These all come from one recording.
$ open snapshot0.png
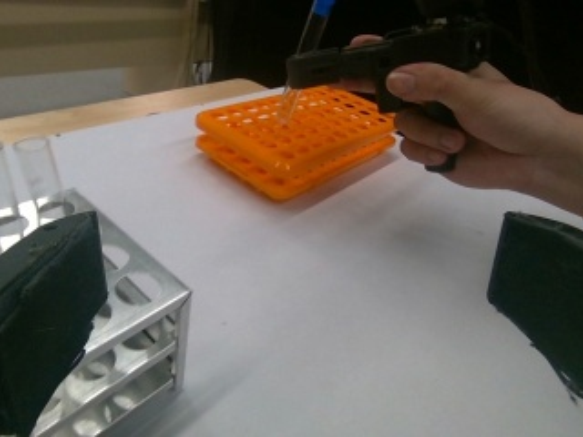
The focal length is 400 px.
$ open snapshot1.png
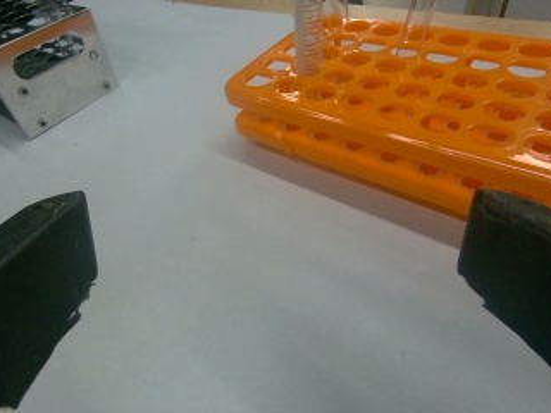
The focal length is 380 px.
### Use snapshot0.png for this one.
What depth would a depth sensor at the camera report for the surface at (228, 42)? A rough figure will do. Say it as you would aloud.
One thousand four hundred sixty millimetres

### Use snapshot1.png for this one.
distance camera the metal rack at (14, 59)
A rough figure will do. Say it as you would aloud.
Two hundred seventy-six millimetres

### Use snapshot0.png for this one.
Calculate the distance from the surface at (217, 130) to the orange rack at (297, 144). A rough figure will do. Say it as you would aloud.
Seventy-seven millimetres

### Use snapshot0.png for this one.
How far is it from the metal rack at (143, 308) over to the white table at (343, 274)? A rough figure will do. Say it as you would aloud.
One hundred eighty-nine millimetres

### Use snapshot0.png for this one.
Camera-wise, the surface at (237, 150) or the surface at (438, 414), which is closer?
The surface at (438, 414)

